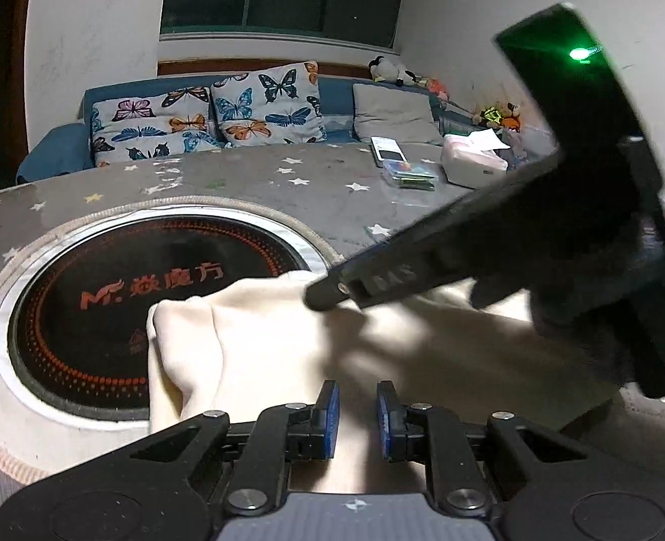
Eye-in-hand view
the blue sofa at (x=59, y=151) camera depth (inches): 42
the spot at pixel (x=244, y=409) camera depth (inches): 6
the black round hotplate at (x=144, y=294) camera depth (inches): 10
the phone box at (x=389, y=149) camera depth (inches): 24
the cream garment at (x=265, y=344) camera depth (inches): 7
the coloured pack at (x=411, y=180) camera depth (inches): 19
